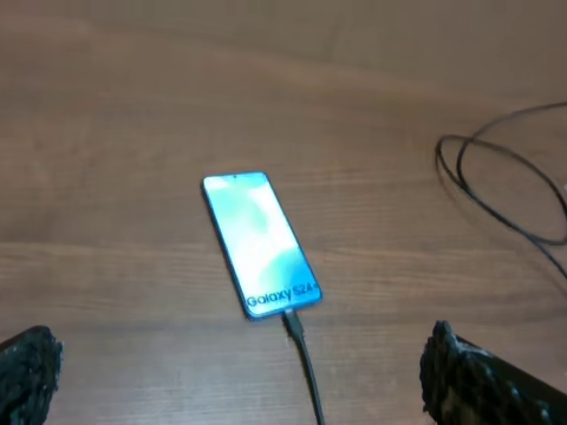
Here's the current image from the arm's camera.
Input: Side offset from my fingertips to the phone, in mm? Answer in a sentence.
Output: Laterally, the phone lies away from the gripper tips by 14 mm right.
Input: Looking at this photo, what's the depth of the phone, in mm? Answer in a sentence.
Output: In this image, the depth of the phone is roughly 367 mm.
